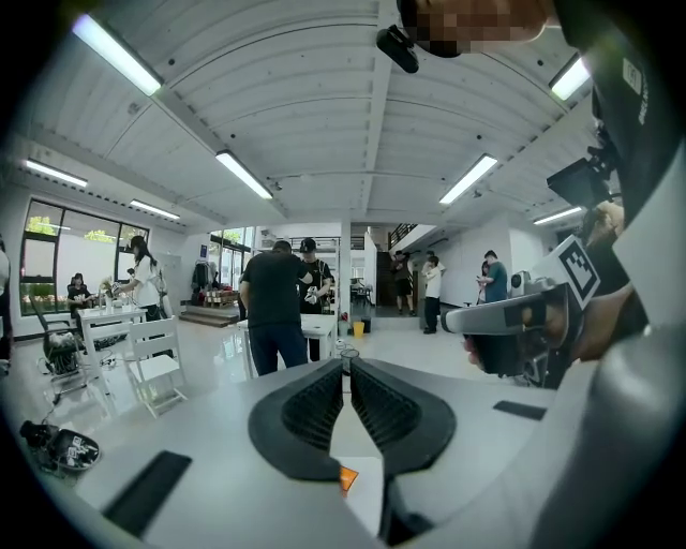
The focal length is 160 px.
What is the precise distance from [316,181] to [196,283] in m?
5.041

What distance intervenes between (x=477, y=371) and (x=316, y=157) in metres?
3.606

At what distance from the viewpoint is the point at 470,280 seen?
3755mm

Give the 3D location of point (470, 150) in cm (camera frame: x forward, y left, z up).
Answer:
(144.2, -157.0, 165.2)

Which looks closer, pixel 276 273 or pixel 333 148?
pixel 276 273

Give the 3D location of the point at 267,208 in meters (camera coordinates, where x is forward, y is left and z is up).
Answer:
(3.430, 1.891, 1.679)

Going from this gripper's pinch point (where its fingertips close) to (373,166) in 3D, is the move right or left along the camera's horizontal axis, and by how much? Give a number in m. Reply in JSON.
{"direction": "right", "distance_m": 0.350}

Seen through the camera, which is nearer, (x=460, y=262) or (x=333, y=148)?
(x=333, y=148)

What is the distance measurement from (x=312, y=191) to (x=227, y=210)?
2.337 metres

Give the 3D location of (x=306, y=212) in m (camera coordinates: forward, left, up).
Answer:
(3.684, 0.997, 1.609)

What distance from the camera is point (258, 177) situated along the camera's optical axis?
88.63 inches

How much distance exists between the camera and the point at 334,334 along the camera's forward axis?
66.79 inches

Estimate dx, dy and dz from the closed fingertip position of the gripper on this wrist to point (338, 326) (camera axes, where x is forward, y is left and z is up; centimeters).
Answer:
(320.2, 20.0, -93.7)

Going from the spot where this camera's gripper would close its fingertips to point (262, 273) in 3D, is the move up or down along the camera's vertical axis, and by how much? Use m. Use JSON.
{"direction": "up", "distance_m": 0.090}

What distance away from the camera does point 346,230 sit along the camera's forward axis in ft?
11.974

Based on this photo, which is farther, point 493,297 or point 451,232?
point 451,232

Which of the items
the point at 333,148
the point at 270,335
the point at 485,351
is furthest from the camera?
the point at 333,148

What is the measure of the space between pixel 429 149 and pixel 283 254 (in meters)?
2.169

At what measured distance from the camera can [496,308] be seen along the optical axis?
0.117m

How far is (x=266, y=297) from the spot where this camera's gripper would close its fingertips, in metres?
1.022

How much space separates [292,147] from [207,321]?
14.128 ft

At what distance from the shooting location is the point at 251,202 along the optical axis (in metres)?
3.064

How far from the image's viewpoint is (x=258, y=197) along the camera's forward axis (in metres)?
2.932

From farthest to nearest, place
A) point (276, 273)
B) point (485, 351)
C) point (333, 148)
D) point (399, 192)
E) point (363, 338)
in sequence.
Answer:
point (363, 338) → point (399, 192) → point (333, 148) → point (276, 273) → point (485, 351)

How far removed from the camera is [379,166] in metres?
2.085

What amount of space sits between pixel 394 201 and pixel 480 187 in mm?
1629

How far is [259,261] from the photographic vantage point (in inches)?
42.69
